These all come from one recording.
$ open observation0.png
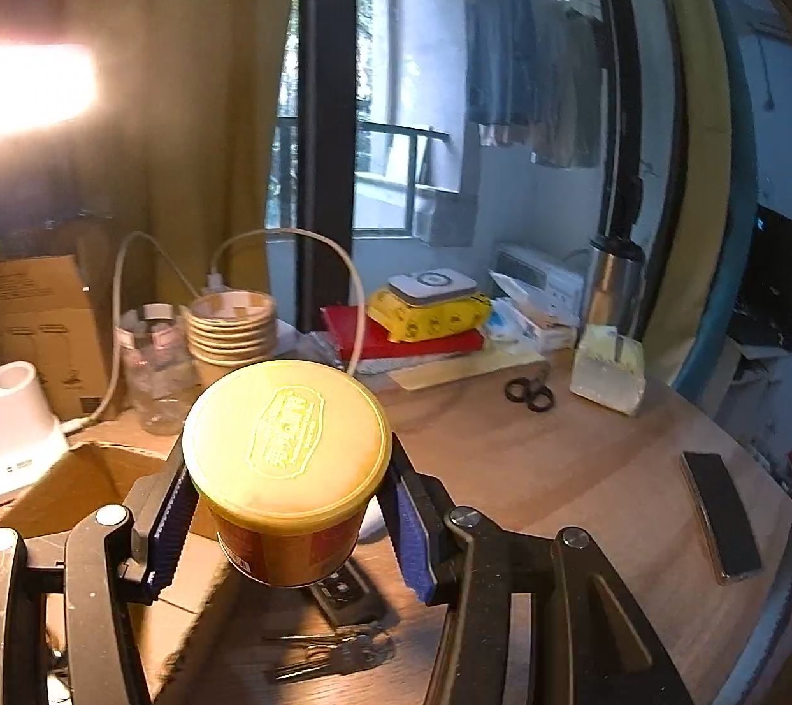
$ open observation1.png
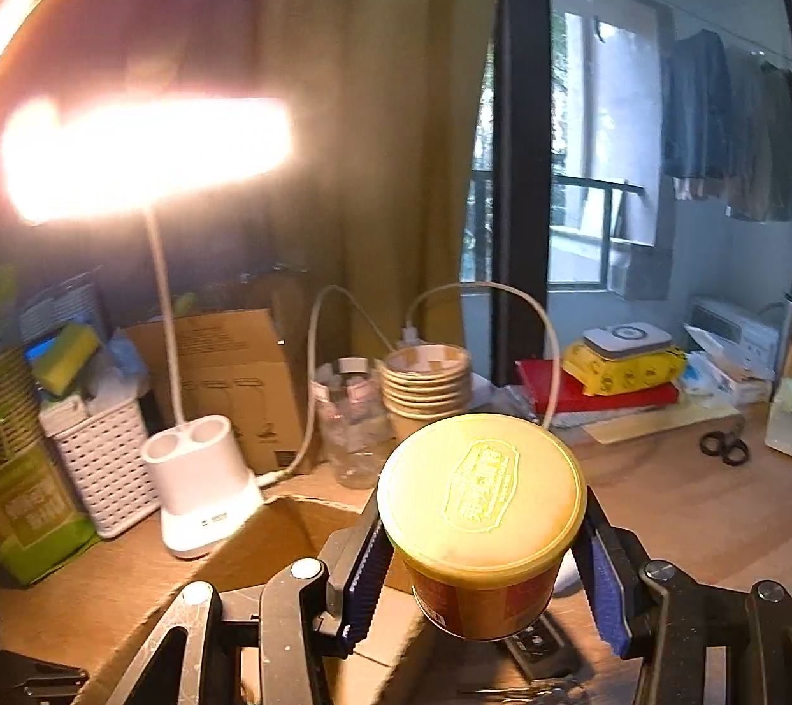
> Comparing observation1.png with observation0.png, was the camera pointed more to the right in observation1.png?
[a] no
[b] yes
a
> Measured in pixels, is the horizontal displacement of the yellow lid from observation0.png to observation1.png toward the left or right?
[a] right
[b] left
a
